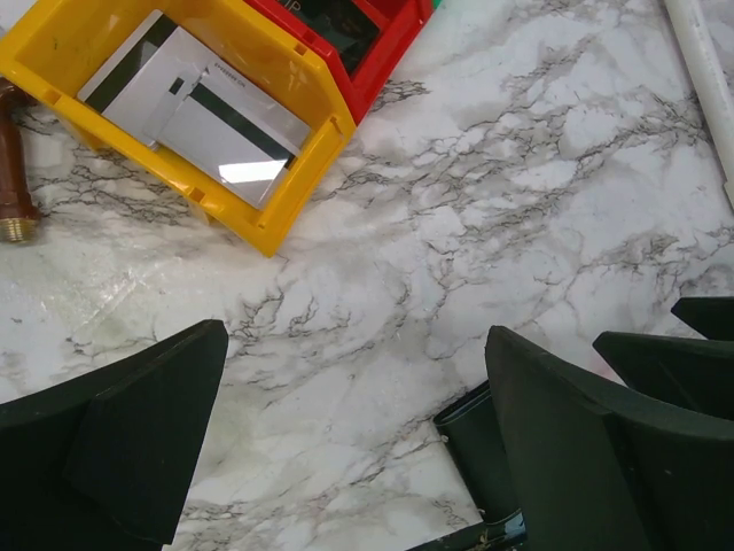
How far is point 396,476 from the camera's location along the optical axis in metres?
0.365

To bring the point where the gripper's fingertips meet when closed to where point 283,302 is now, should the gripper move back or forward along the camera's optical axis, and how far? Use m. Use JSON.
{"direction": "forward", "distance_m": 0.197}

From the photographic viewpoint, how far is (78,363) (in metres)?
0.304

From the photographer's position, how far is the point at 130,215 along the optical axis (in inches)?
12.49

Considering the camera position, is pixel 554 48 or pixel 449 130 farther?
pixel 554 48

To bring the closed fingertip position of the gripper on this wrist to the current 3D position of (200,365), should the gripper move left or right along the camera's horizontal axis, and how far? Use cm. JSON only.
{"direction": "left", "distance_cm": 4.2}

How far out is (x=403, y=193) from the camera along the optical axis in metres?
0.379

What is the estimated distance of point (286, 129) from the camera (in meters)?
0.346

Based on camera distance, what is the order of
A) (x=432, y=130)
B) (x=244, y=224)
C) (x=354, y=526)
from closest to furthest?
(x=244, y=224) → (x=354, y=526) → (x=432, y=130)

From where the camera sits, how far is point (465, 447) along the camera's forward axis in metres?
0.364

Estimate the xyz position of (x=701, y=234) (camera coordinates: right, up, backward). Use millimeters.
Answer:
(356, 50, -477)

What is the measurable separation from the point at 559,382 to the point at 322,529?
1.031 ft

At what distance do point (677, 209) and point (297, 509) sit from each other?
18.58 inches

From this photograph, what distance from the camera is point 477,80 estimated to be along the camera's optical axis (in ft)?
1.333

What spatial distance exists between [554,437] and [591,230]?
0.394m

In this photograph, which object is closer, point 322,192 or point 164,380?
point 164,380

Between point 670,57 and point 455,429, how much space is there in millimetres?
455

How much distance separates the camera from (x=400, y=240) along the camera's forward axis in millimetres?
376

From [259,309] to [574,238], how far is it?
0.299 m

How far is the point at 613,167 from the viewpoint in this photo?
0.447 m

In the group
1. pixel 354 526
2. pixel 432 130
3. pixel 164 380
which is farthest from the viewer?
pixel 432 130

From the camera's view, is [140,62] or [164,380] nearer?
[164,380]

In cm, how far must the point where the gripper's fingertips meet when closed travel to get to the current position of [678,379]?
17.9

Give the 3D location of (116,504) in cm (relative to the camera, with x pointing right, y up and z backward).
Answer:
(-5.0, -4.4, -8.7)

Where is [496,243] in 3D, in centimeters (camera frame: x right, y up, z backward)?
(11.3, 3.3, -40.3)

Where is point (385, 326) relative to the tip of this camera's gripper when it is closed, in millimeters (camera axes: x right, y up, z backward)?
(19, -18, -220)

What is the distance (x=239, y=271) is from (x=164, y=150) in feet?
0.327
